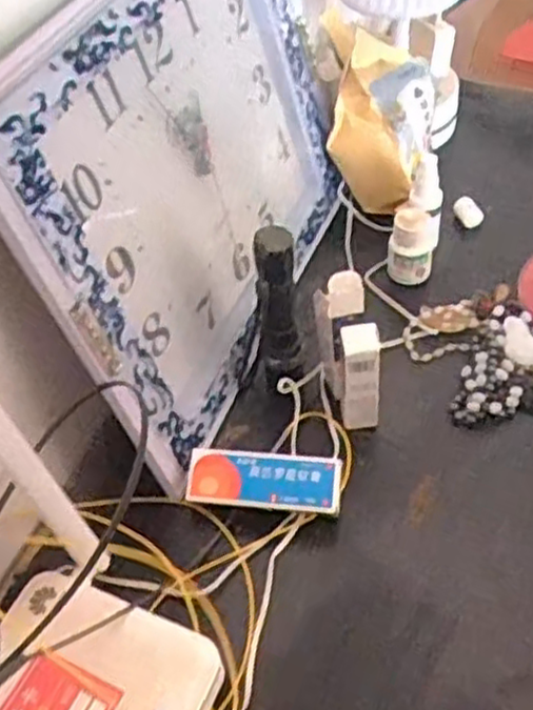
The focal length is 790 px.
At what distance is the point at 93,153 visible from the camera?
19.37 inches

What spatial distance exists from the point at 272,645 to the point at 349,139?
457mm

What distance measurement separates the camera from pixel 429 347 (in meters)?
0.66

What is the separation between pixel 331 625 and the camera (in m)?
0.52

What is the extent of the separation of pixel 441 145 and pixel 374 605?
0.50m

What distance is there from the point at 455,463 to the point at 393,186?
294 mm

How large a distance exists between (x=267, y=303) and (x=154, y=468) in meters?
0.14

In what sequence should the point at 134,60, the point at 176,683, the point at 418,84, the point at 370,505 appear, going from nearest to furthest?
the point at 176,683 < the point at 134,60 < the point at 370,505 < the point at 418,84

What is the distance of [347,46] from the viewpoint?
2.409 ft

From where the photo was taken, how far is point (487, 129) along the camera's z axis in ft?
3.04

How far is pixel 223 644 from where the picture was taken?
1.673 feet

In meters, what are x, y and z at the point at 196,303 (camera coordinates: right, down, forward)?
(-0.054, -0.040, 0.611)

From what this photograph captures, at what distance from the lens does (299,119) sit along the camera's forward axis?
0.71 m

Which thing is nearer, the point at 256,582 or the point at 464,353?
the point at 256,582

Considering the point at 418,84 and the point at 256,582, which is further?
the point at 418,84

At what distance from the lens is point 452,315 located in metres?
0.67

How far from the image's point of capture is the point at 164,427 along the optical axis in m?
0.56

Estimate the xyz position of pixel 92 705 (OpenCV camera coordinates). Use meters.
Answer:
(-0.099, 0.198, 0.460)

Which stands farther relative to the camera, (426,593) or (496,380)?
(496,380)

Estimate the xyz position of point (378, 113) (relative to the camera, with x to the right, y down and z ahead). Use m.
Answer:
(0.104, -0.224, 0.721)

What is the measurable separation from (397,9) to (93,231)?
16.88 inches

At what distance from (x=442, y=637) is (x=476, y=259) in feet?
1.33

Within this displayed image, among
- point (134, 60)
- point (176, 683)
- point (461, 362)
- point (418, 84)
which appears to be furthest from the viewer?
point (418, 84)
